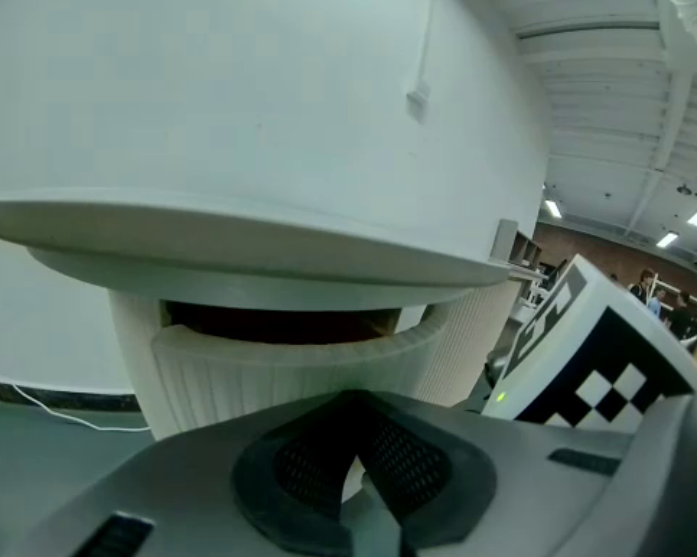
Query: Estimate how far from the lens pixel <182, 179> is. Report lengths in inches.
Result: It's 17.9 in away.
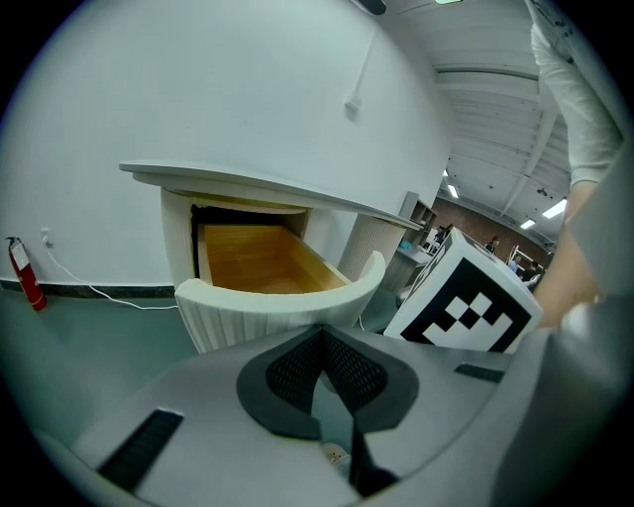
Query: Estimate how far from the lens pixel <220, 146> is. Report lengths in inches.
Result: It's 19.7 in away.
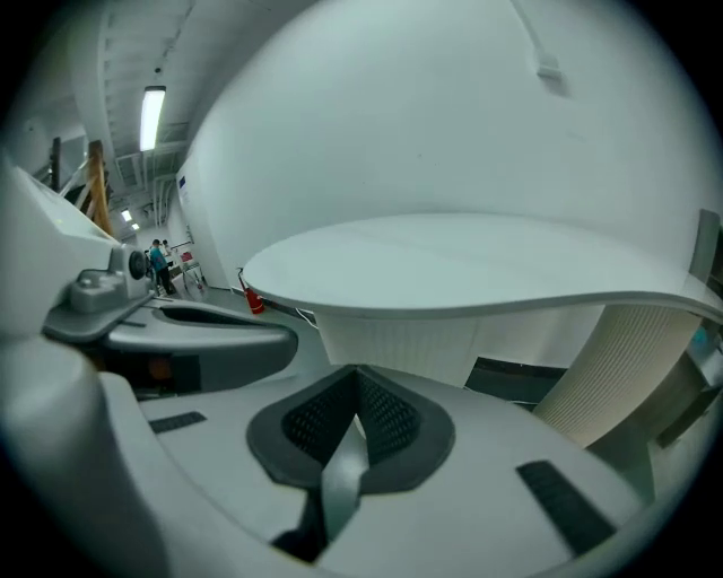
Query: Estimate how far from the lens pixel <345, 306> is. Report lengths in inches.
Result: It's 4.5 in away.
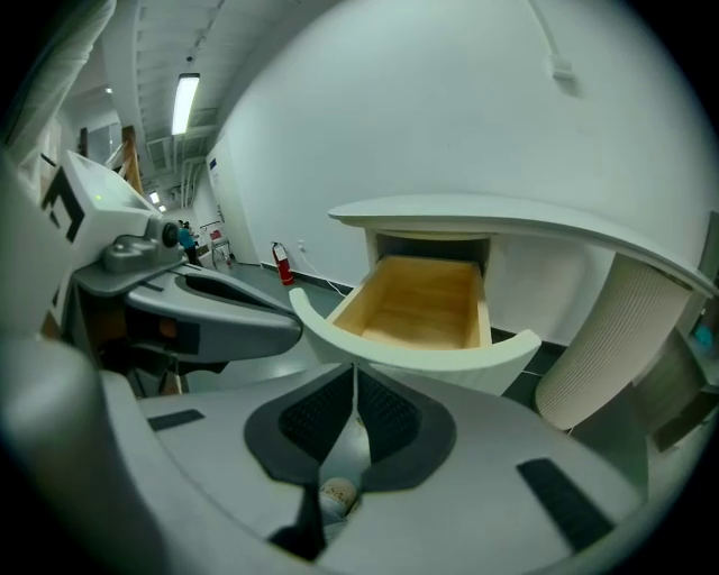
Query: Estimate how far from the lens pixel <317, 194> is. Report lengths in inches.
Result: It's 43.4 in away.
